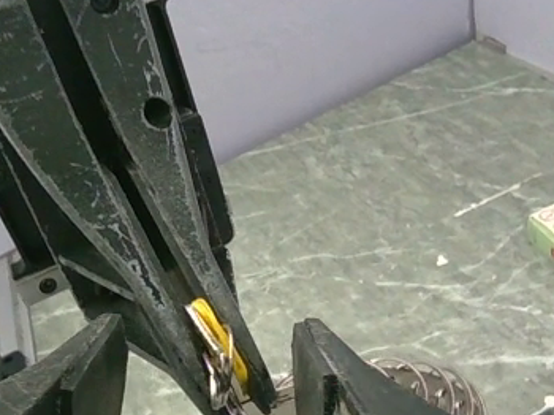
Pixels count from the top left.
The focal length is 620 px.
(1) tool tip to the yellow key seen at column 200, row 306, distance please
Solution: about 10 mm
